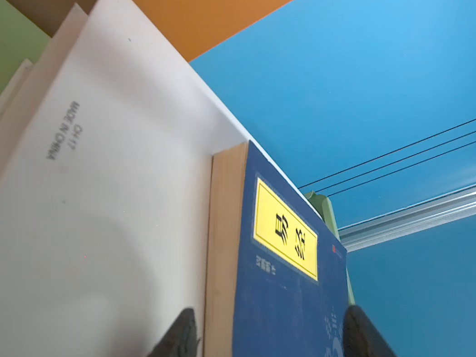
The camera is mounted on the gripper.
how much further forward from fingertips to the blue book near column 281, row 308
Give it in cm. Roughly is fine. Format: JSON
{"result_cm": 4}
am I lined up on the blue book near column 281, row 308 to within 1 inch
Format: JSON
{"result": false}
